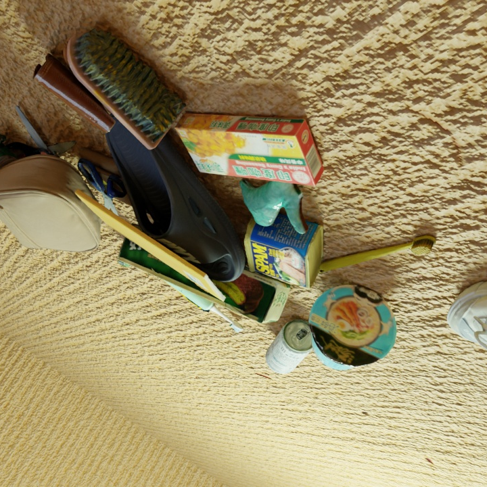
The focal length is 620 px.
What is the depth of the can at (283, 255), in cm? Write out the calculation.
Endpoints: (245, 250), (323, 250)
Real size ≈ 10.0 cm
Size in pixels = 323 - 245 = 78 px
Distance from the camera = focal length × real size / size in pixels = 620 × 10.0 / 78 = 79.5 cm
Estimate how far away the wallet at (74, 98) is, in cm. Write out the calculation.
Endpoints: (39, 64), (113, 124)
Real size ≈ 11.1 cm
Size in pixels = √((113 - 39)² + (124 - 64)²) = 95 px
Distance from the camera = focal length × real size / size in pixels = 620 × 11.1 / 95 = 72.4 cm
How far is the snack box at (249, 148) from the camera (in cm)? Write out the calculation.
Endpoints: (183, 144), (318, 151)
Real size ≈ 14.9 cm
Size in pixels = √((318 - 183)² + (151 - 144)²) = 135 px
Distance from the camera = focal length × real size / size in pixels = 620 × 14.9 / 135 = 68.4 cm
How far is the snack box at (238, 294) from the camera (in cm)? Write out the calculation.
Endpoints: (118, 256), (284, 307)
Real size ≈ 25.8 cm
Size in pixels = √((284 - 118)² + (307 - 256)²) = 174 px
Distance from the camera = focal length × real size / size in pixels = 620 × 25.8 / 174 = 91.9 cm
